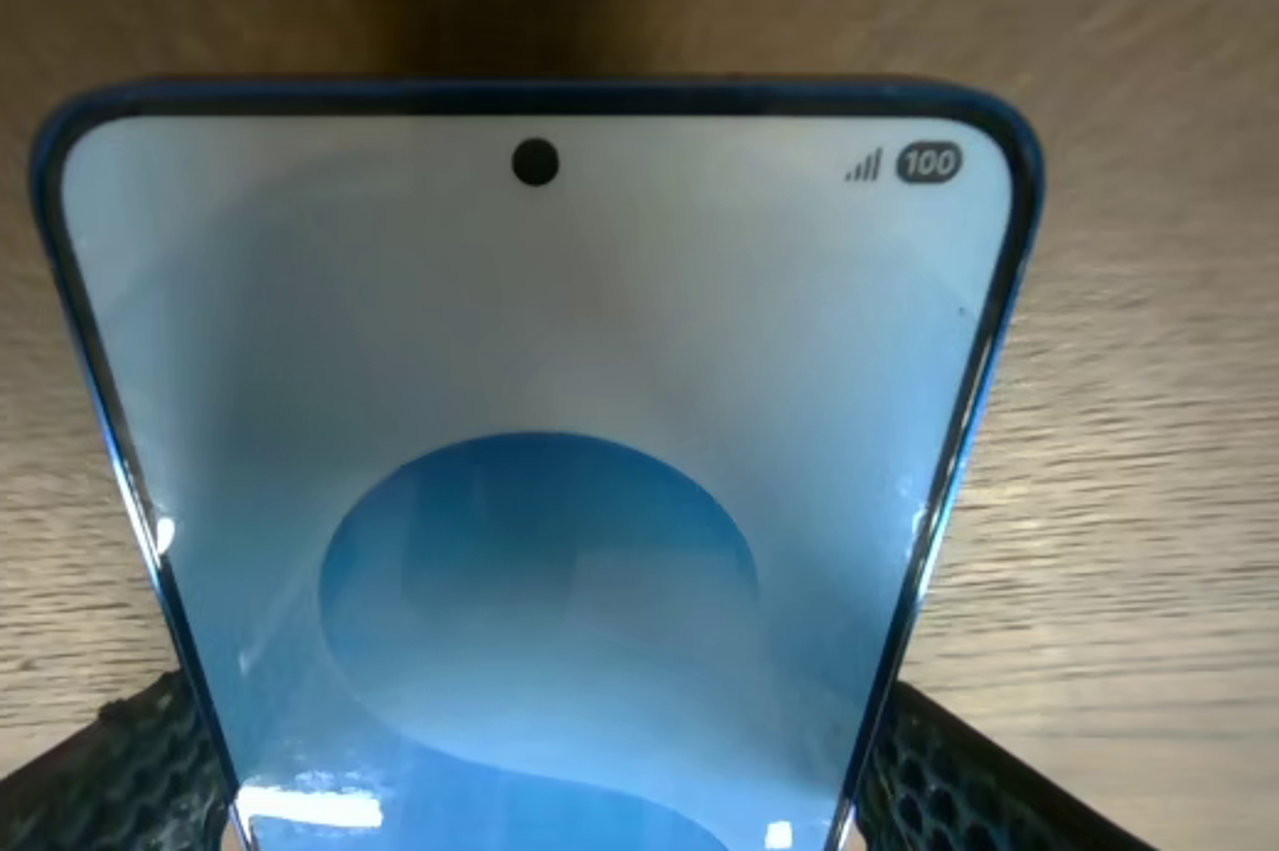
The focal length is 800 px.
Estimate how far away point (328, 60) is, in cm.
8.9
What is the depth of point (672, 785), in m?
0.089
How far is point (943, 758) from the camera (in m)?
0.076
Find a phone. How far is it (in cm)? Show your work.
Pixel: (539, 340)
Edges: (119, 479), (955, 479)
Size in the image = 955 - 119 = 836 px
Real size ≈ 7.4 cm
Depth = focal length × real size / size in the image = 800 × 7.4 / 836 = 7.1 cm
